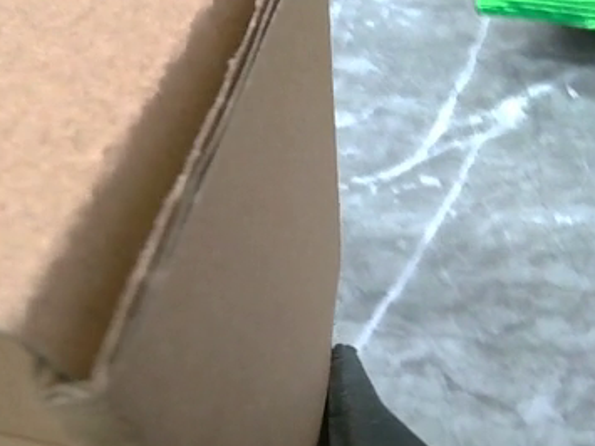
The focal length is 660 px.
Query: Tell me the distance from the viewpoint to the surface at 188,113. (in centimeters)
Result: Approximately 6.3 centimeters
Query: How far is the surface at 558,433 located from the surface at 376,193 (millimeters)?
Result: Approximately 122 millimeters
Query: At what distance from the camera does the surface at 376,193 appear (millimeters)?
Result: Approximately 286 millimeters
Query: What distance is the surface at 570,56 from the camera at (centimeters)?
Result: Approximately 31.7 centimeters
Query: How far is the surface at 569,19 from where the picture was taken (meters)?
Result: Approximately 0.275 meters
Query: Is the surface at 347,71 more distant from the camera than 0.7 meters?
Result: Nope
